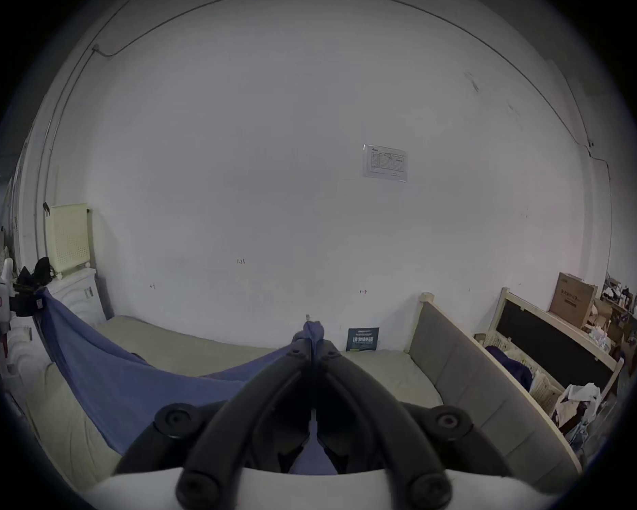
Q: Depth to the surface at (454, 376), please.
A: 51.1cm
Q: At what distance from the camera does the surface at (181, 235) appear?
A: 83.9cm
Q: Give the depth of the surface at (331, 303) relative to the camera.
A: 93.0cm
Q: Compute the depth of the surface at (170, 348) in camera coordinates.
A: 75.2cm
